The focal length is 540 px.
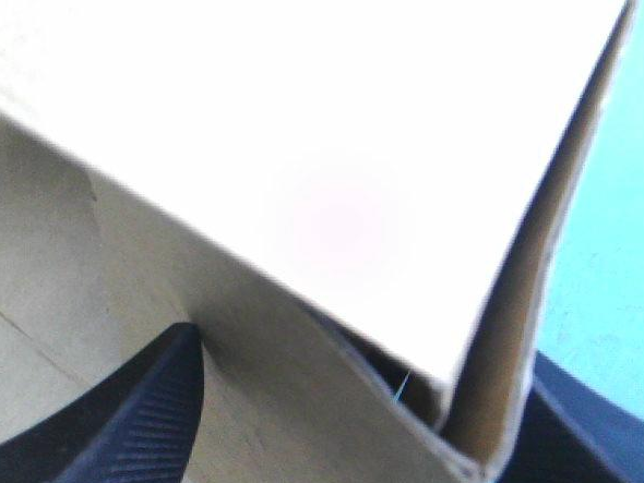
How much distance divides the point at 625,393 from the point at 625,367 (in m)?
0.012

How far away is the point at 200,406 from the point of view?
0.121 m

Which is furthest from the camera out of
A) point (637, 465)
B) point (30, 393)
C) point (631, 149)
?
point (631, 149)

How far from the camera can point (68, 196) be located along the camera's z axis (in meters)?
0.287

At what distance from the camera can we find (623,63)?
1.089ft

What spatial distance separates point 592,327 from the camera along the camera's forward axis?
266mm

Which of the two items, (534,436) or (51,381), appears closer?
(534,436)

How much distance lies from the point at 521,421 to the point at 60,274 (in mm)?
241

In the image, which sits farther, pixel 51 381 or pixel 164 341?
pixel 51 381

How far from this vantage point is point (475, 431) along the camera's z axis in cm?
9.5

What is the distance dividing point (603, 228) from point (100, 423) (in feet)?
0.910

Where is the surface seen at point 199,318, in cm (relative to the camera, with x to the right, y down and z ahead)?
(-2.6, 1.7, 11.8)

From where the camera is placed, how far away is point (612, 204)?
11.54 inches

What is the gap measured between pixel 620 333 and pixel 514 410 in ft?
0.678

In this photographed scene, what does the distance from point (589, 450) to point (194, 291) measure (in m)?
0.074

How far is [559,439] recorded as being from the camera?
0.266ft

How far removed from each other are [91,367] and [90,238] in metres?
0.066

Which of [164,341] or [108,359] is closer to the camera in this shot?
[164,341]

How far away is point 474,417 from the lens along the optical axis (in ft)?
0.317

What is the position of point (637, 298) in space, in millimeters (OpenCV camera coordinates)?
(158, 28, 273)

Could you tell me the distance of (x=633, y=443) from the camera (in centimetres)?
7.4

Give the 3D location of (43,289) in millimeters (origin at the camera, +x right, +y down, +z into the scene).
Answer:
(-136, 23, 268)

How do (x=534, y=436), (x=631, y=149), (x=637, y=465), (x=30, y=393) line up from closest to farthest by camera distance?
(x=637, y=465) → (x=534, y=436) → (x=30, y=393) → (x=631, y=149)
